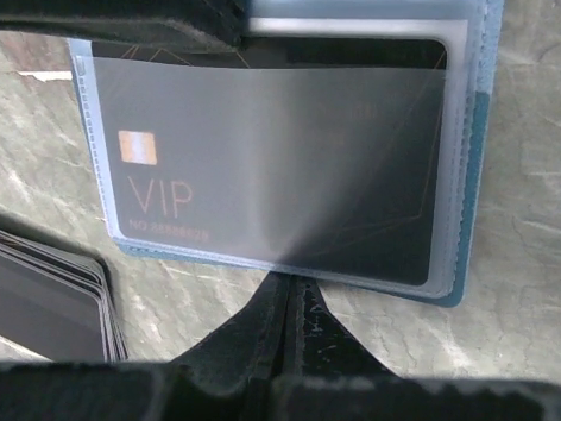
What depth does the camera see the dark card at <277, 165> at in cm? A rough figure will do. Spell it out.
Twelve centimetres

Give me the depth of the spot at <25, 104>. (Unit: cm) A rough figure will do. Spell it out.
Sixteen centimetres

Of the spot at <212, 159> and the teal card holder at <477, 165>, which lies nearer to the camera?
The teal card holder at <477, 165>

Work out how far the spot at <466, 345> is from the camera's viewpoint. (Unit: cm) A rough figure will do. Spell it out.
Fourteen centimetres

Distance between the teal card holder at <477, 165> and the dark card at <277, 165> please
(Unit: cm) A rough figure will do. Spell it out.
Four centimetres

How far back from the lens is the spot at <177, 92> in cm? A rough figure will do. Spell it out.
Twelve centimetres

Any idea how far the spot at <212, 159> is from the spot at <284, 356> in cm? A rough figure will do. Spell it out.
Six centimetres

